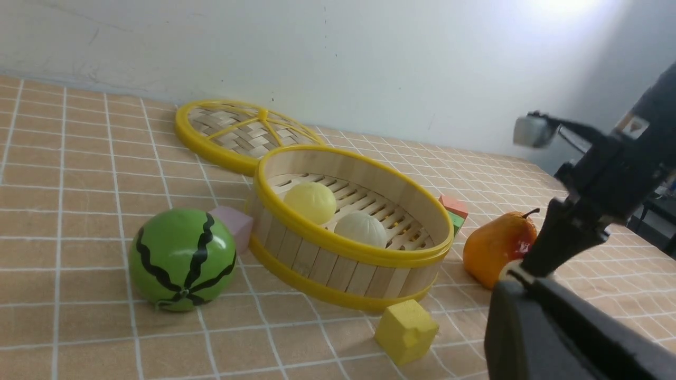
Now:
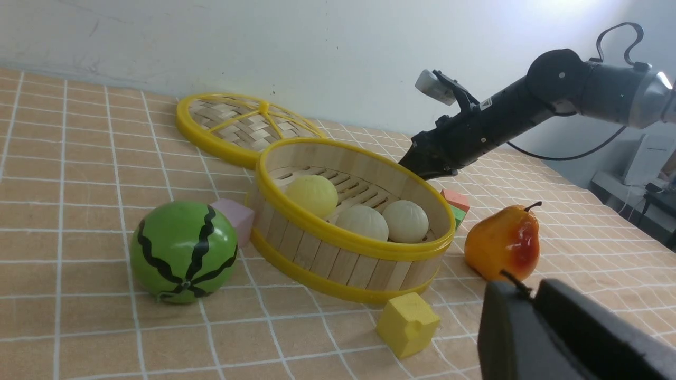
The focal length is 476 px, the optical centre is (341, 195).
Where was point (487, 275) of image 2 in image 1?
[485, 282]
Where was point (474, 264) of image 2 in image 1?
[473, 270]
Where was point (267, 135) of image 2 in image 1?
[266, 142]
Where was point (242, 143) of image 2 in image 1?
[241, 150]
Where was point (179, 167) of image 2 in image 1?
[178, 174]
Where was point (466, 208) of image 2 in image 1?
[464, 214]
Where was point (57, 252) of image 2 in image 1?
[56, 260]
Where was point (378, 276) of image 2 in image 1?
[377, 283]
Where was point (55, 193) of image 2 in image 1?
[54, 201]
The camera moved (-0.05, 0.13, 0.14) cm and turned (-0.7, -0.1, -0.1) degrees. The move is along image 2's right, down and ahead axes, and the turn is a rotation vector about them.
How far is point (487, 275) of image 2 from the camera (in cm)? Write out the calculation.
Same point in image 1: (485, 282)
Lens distortion: small
With the camera's turn undone = (485, 282) rotated by (0.7, 0.1, 0.1) degrees = (485, 276)
Shift in x = 485 - 487 = -2 px, too small to triangulate
Estimated depth ≈ 54.4 cm
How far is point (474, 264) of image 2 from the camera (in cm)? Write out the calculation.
Same point in image 1: (473, 270)
Lens distortion: small
With the camera's turn undone = (473, 270) rotated by (0.7, 0.1, 0.1) degrees = (474, 264)
Shift in x = 474 - 474 = 0 px, too small to triangulate
Estimated depth ≈ 55.4 cm
